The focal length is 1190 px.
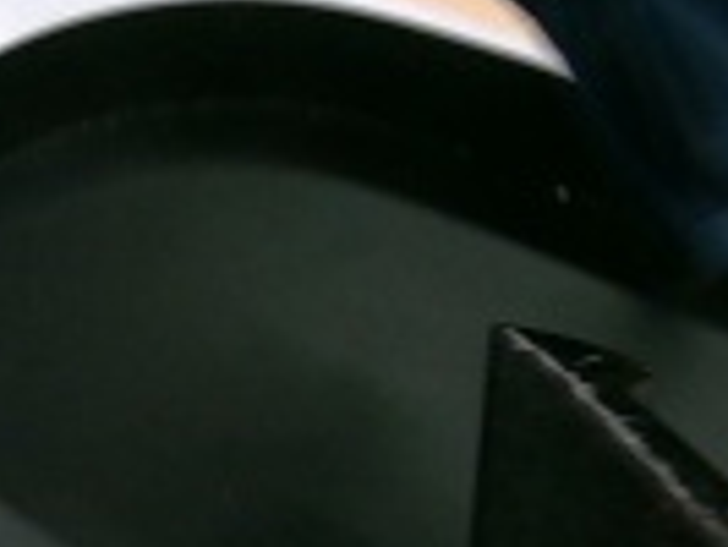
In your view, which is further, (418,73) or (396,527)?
(418,73)

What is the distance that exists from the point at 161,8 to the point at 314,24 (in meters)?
0.036

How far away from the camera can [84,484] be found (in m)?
0.220

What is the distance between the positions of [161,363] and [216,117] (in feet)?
0.265

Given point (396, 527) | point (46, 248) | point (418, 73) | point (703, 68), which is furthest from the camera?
point (418, 73)

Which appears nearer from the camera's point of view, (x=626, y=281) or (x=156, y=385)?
(x=156, y=385)

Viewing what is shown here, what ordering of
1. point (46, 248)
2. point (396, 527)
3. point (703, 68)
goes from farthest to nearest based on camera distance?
point (46, 248) → point (396, 527) → point (703, 68)

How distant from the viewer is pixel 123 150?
0.292 m

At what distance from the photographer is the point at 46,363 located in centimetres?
24.1

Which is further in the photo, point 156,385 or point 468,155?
point 468,155

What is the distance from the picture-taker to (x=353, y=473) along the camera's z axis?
0.751ft

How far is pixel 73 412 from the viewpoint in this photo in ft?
0.762

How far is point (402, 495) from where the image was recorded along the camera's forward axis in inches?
8.92

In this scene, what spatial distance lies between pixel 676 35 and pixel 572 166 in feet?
0.276

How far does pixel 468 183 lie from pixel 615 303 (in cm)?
4.6

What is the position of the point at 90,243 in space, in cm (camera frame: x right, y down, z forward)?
(-6.2, -0.7, 26.8)

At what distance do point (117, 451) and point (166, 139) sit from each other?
0.097m

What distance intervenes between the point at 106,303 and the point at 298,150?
67 mm

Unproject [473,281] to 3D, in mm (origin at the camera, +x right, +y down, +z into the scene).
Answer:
(22, 2, 269)

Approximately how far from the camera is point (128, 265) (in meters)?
0.264

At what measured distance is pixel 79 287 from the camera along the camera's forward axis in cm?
25.7

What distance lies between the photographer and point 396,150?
295mm

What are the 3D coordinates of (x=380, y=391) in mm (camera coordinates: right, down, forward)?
(3, 24, 245)
